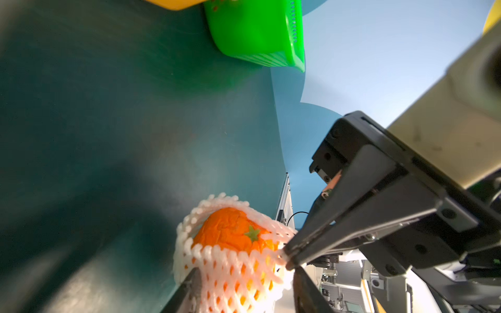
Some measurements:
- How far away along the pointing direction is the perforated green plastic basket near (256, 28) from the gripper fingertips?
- 0.156 meters
